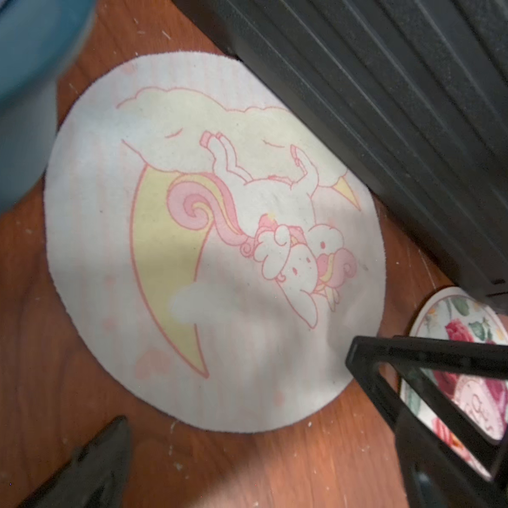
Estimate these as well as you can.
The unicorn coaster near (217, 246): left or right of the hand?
Left
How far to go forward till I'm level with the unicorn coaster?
~2.2 inches
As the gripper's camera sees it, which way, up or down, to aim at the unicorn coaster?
Up
